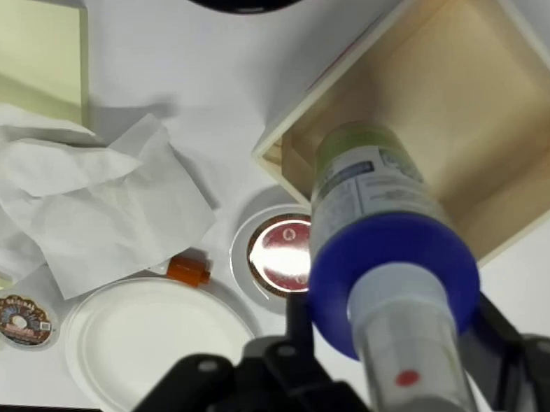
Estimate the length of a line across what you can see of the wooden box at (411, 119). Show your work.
Actual size: about 13.5 cm
Opposite edges: (354, 42), (506, 246)
Size in the image = sqrt((506 - 354)^2 + (246 - 42)^2) = 254 px
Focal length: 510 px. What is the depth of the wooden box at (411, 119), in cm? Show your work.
Depth = focal length * actual size / size in the image = 510 * 13.5 / 254 = 27.1 cm
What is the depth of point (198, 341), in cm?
40.0
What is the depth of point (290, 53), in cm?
30.0
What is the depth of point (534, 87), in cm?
29.4
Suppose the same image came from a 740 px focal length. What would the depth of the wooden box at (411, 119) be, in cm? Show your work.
Depth = focal length * actual size / size in the image = 740 * 13.5 / 254 = 39.3 cm
